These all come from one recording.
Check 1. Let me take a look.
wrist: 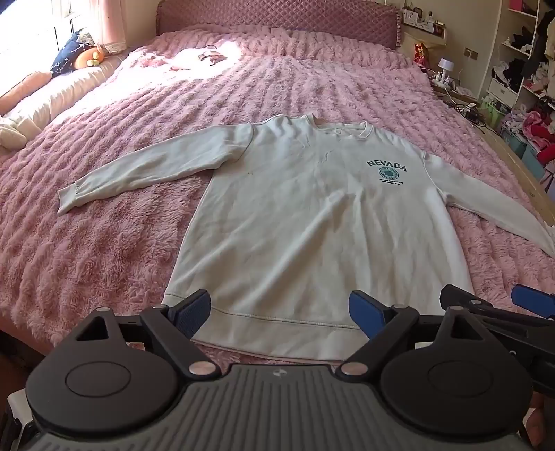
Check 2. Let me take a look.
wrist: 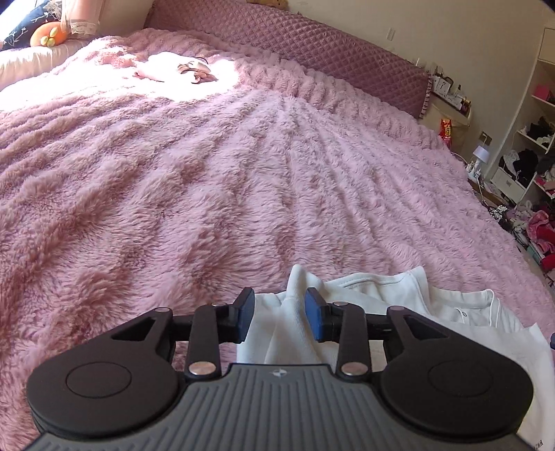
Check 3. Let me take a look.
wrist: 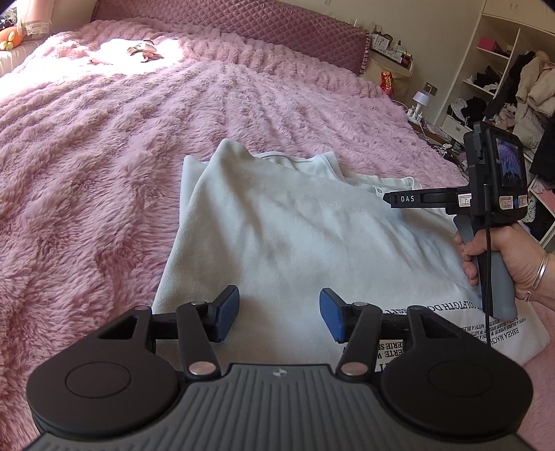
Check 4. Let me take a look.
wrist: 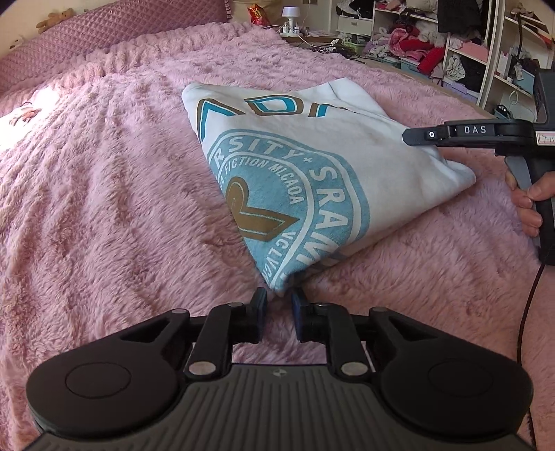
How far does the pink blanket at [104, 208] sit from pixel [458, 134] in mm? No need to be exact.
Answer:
about 335mm
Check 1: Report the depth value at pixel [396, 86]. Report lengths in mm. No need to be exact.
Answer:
about 1075mm
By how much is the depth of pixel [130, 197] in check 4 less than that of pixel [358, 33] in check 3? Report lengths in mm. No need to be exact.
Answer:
1157mm
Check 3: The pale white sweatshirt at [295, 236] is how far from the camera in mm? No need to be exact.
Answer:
about 200mm
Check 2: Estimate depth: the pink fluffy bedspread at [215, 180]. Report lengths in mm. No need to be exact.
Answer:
about 312mm
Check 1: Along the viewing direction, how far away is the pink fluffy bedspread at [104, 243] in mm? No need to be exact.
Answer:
about 360mm
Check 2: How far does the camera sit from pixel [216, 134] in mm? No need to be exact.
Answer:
about 442mm
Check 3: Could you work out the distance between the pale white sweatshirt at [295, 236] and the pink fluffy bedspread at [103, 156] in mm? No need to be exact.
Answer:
about 219mm
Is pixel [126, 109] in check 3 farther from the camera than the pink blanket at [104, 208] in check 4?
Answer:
yep
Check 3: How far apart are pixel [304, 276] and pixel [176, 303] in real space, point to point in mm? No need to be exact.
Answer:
about 87mm
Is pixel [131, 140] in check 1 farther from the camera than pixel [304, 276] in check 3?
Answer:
yep
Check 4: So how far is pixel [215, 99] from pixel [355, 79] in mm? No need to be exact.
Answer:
about 347mm
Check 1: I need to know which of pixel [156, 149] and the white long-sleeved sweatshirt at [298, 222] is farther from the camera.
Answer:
pixel [156, 149]
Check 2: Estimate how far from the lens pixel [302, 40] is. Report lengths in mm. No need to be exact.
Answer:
about 1319mm
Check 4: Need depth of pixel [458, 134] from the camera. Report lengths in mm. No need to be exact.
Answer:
about 177mm
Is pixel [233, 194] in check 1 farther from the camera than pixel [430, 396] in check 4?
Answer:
yep
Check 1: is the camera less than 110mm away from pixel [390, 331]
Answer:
yep
